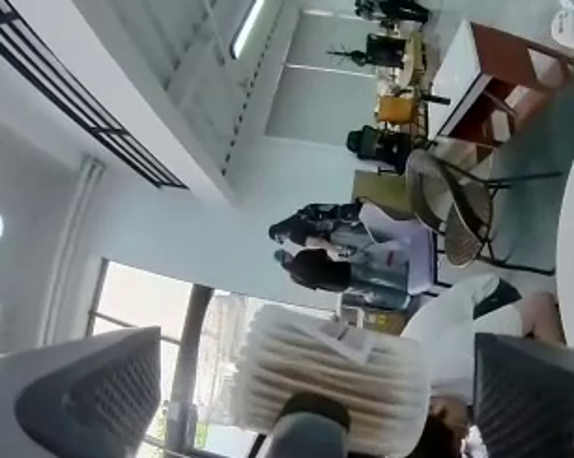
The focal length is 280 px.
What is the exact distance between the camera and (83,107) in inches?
91.39

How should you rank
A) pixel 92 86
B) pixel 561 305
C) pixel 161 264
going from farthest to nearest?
pixel 161 264 > pixel 92 86 > pixel 561 305

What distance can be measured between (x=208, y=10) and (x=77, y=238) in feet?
13.127

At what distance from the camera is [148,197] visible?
437.5cm

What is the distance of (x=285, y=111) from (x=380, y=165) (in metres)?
1.850

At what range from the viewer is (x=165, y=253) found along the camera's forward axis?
13.852 feet

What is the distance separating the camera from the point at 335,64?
15.012ft

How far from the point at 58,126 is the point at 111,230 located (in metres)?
1.845

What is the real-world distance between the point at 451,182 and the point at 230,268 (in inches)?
138.90

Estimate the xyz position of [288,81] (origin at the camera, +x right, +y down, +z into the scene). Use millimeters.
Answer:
(1, -2636, 4648)

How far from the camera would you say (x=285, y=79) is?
15.299 ft

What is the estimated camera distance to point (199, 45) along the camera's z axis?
97.48 inches

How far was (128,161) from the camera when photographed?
11.784ft

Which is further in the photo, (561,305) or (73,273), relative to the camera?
(73,273)

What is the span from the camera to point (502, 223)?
1389 mm

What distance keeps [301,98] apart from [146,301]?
4248mm

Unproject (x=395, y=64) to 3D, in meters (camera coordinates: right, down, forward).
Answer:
(1.796, -2.752, 4.049)

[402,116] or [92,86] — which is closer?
[92,86]

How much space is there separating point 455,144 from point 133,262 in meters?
4.700

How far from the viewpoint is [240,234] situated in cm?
416.6

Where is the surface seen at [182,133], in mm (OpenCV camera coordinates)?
(-944, -833, 2373)

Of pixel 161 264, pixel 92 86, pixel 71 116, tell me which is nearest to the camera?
pixel 92 86
